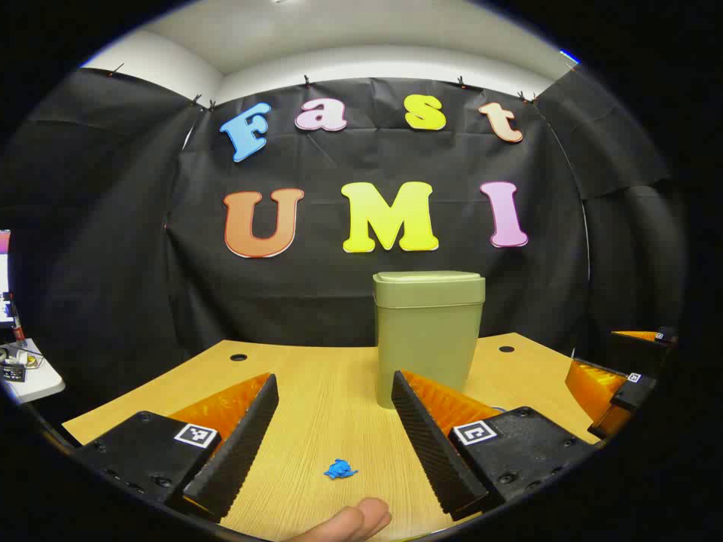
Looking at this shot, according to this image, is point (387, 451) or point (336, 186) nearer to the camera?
point (387, 451)

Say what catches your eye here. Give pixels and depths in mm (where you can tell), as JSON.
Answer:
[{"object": "small blue crumpled paper", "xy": [340, 470]}, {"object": "wooden desk", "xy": [311, 376], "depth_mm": 518}, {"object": "olive-green desktop bin", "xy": [427, 335], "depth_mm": 358}]

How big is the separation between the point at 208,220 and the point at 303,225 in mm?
364

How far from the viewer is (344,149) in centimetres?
81.4

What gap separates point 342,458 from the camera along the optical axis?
245 millimetres

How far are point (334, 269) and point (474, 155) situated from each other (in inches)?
31.12

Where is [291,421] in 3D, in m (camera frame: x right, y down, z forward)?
(-0.115, 0.302, 0.333)

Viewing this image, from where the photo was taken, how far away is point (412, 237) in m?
0.82

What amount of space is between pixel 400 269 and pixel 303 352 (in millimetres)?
443

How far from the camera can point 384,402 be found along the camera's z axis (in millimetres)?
384

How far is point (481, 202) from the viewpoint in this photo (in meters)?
0.82

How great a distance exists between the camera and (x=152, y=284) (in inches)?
24.43

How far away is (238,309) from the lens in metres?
0.74

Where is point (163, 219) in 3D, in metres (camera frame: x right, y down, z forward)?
(-0.749, -0.237, 0.674)

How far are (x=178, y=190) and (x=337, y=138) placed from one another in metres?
0.69

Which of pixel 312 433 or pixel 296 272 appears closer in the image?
pixel 312 433

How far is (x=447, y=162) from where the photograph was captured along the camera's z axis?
83.4 centimetres
